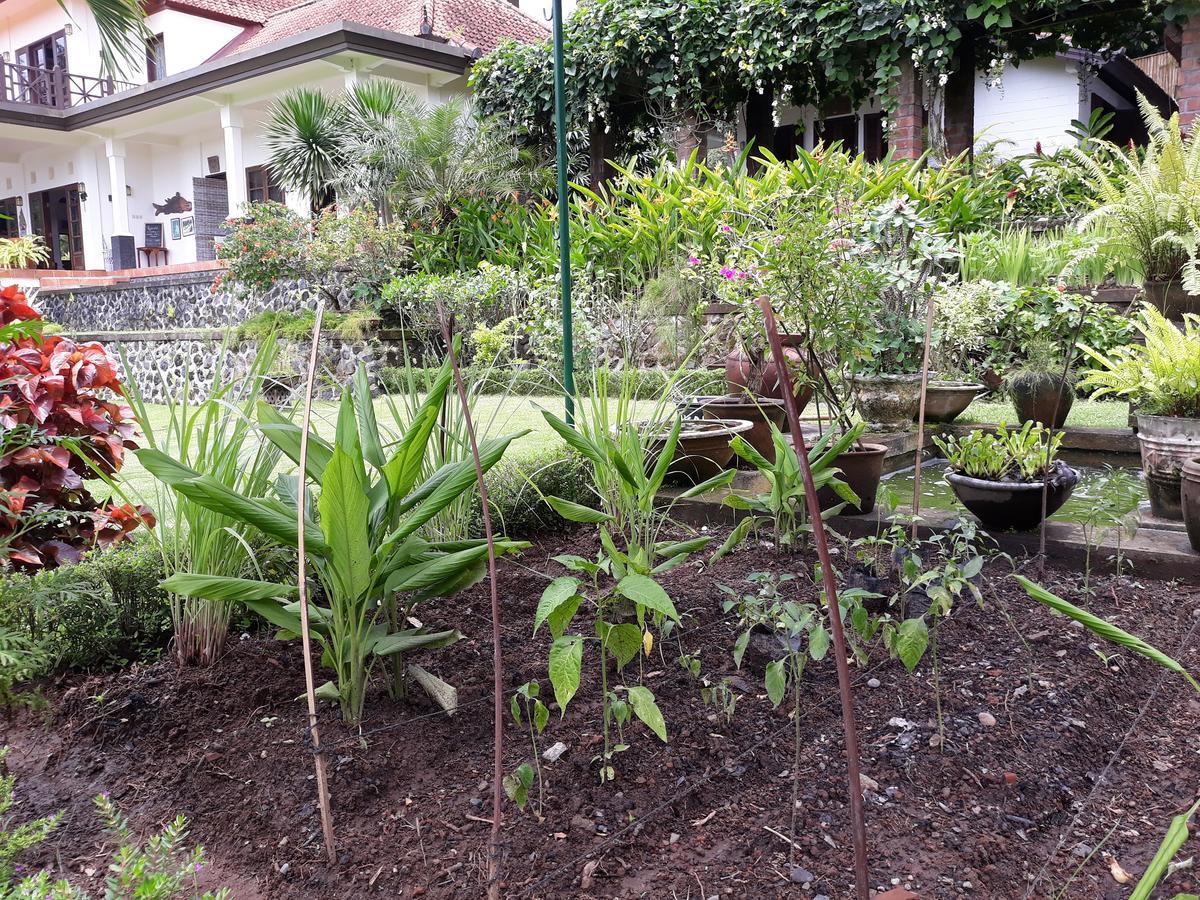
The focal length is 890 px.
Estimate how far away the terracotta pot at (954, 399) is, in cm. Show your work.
Endpoints: (926, 390), (985, 389)
Actual span ≈ 33.6 cm
Apparent span = √((985 − 926)² + (390 − 389)²) = 59 px
Distance from the camera = focal length × actual span ÷ apparent span = 890 × 33.6 ÷ 59 = 506.8 cm
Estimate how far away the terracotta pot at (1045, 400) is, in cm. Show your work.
Endpoints: (1008, 393), (1074, 393)
Actual span ≈ 34.4 cm
Apparent span = 1074 − 1008 = 66 px
Distance from the camera = focal length × actual span ÷ apparent span = 890 × 34.4 ÷ 66 = 463.9 cm
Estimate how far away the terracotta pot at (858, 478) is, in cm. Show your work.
Endpoints: (860, 442), (844, 515)
Actual span ≈ 26.3 cm
Apparent span = √((860 − 844)² + (515 − 442)²) = 75 px
Distance from the camera = focal length × actual span ÷ apparent span = 890 × 26.3 ÷ 75 = 312.1 cm
